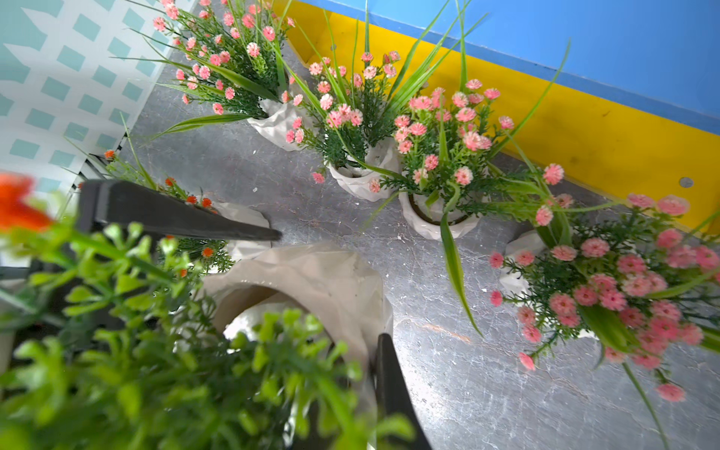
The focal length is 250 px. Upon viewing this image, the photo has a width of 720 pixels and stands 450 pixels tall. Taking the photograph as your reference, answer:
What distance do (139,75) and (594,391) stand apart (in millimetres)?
884

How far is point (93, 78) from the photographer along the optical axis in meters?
0.49

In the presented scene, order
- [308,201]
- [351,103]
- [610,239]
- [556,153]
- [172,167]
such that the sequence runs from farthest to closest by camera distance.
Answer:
[172,167] > [308,201] > [556,153] > [351,103] > [610,239]

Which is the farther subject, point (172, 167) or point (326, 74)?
point (172, 167)

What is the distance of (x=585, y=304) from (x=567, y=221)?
0.04 metres

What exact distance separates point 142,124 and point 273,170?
33.8 cm

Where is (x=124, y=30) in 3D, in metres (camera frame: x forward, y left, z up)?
(0.495, 0.453, 0.344)

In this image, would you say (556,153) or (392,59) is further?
(556,153)

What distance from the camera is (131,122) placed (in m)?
0.57

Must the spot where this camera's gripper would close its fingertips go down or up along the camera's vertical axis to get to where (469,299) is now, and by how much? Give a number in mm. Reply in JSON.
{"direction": "down", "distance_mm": 38}

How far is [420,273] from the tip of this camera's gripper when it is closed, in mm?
231

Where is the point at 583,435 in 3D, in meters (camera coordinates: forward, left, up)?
(0.247, -0.225, -0.199)

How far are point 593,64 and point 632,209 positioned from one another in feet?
0.29

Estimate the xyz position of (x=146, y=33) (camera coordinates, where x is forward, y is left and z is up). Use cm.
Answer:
(52.2, 43.2, 35.6)

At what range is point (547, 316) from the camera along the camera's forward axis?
0.16m

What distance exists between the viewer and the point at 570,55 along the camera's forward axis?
16.5 cm

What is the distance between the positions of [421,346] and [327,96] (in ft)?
0.90

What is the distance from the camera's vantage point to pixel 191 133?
462 millimetres

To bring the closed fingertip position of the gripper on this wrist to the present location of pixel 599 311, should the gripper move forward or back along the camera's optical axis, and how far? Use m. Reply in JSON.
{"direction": "forward", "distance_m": 0.039}

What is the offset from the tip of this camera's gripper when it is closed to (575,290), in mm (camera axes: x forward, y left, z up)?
(44, -122, 13)

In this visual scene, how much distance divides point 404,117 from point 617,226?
0.14m

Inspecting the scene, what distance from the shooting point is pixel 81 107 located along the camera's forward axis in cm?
49.9

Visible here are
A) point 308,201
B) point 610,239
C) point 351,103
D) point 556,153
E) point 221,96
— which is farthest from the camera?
point 308,201

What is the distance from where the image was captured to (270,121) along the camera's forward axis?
31.1 cm

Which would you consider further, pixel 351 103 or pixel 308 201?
pixel 308 201

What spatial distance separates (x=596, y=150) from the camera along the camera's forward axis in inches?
10.38

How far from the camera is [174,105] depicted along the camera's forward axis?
48.6 centimetres
